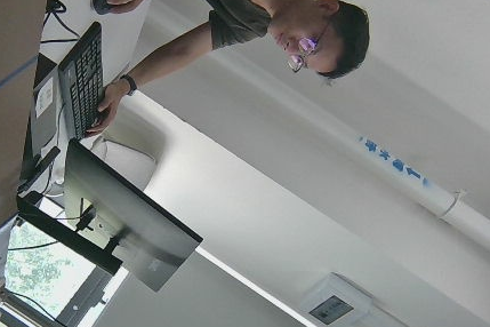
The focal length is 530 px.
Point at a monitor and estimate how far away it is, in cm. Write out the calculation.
Location: (110, 213)
Opposite edges: (64, 176), (178, 265)
Span in pixels = sqrt((178 - 64)^2 + (265 - 176)^2) = 145 px
True span: about 31.3 cm
Distance = focal length * true span / span in pixels = 530 * 31.3 / 145 = 114.4 cm
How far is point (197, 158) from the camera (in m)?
2.482
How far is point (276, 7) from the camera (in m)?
1.461
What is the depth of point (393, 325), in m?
2.584
